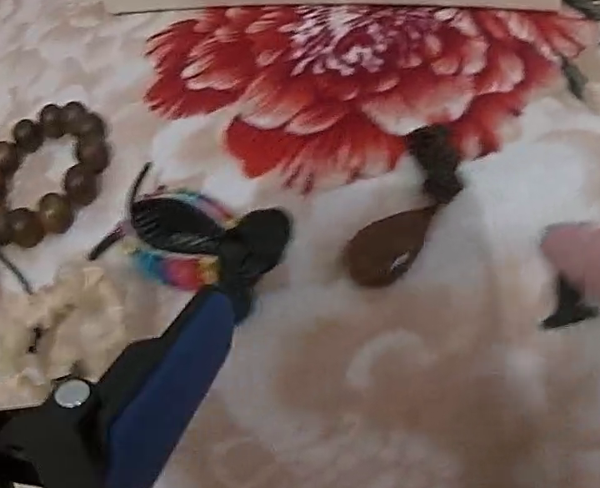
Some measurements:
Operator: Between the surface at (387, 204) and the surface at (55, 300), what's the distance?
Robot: 14.4 centimetres
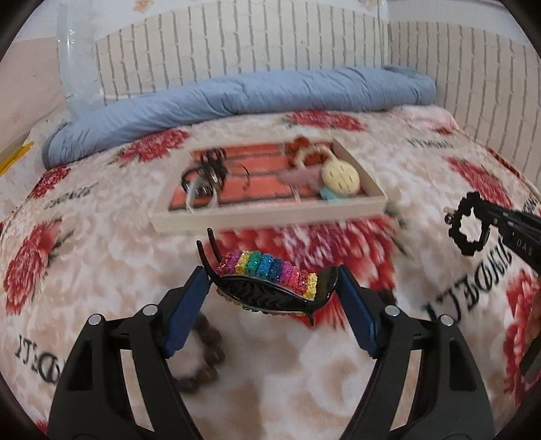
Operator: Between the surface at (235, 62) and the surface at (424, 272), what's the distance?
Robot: 119.7 centimetres
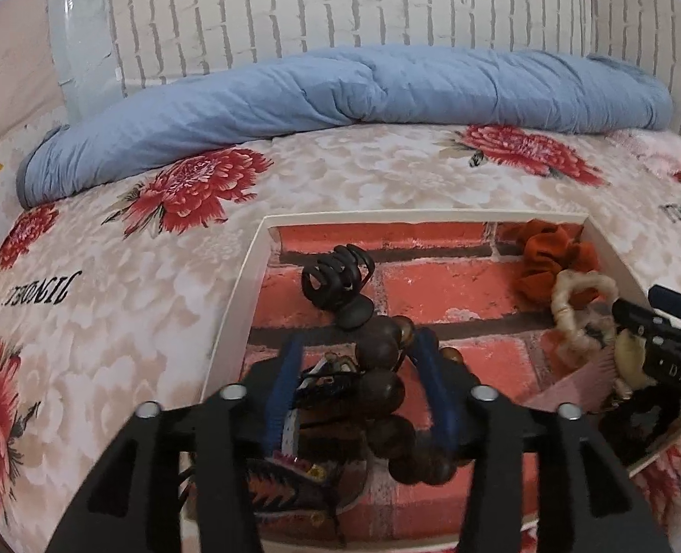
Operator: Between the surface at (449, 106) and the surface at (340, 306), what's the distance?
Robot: 48.8 centimetres
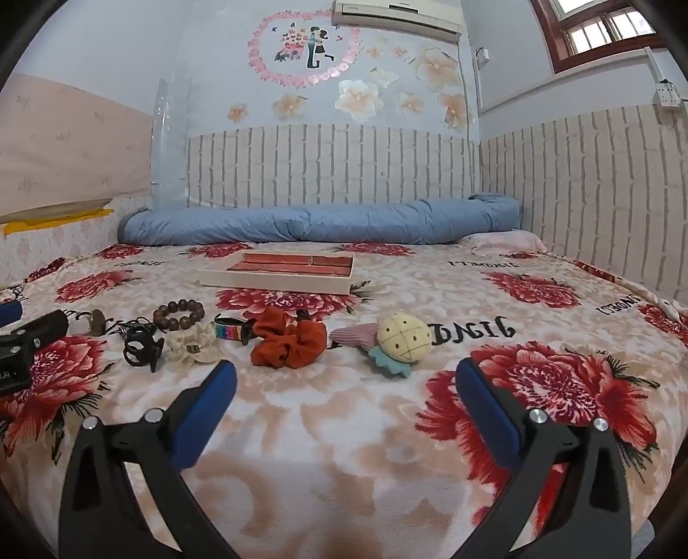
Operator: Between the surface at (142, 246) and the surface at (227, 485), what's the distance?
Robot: 134.1 centimetres
